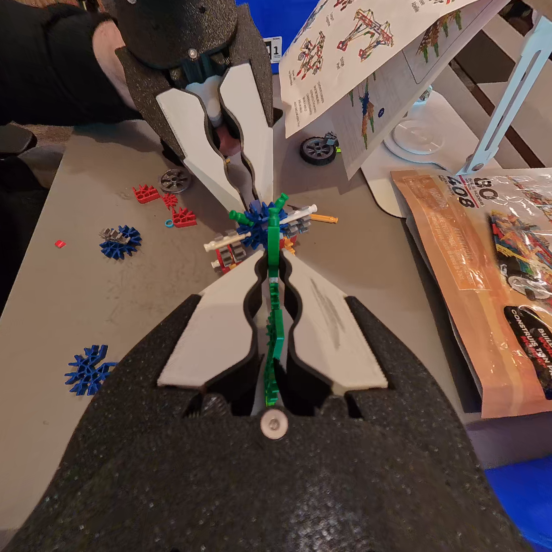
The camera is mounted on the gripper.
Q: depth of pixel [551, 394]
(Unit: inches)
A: Pixel [551, 394] lies at roughly 7 in from the camera.
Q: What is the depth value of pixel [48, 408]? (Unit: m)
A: Pixel [48, 408] is at a depth of 0.18 m.
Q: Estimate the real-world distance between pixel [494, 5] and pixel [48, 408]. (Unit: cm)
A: The segment joining pixel [494, 5] and pixel [48, 408] has a length of 39 cm.
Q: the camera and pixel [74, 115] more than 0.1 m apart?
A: yes
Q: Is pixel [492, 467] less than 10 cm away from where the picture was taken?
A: no
